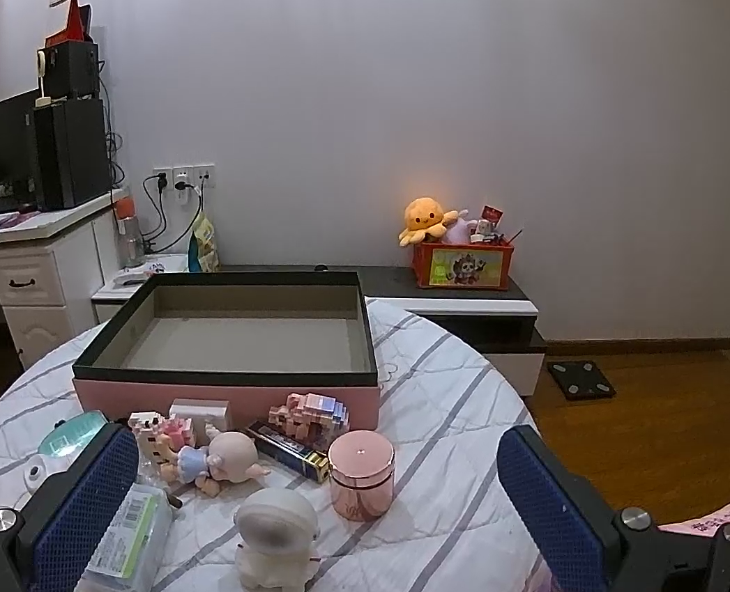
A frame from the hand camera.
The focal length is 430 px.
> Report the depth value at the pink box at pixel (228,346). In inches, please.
Roughly 18.8 in.
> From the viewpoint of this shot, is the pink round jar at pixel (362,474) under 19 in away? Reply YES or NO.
YES
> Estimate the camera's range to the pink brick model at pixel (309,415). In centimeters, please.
I'd estimate 32.2 cm.
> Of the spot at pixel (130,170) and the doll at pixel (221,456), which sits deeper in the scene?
The more distant is the spot at pixel (130,170).
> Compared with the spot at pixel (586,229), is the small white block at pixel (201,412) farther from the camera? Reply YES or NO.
NO
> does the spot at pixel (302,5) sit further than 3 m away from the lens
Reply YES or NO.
NO
